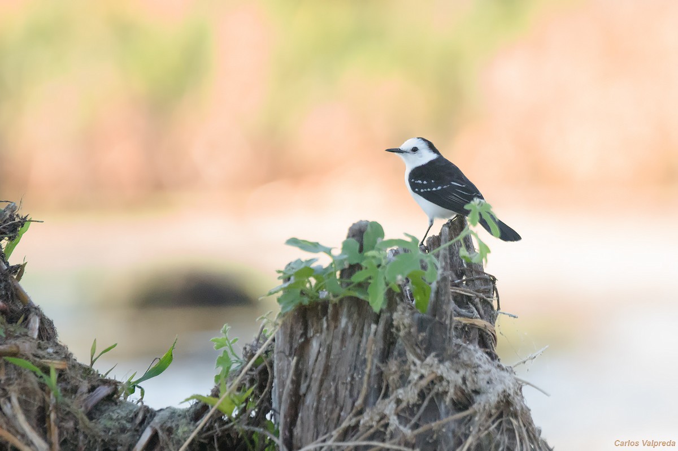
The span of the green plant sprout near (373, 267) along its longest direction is 7.1 inches.
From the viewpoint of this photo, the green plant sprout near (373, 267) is 28.2 inches away.
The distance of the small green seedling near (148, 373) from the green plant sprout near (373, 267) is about 9.5 inches.
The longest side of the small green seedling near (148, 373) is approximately 2.6 inches.
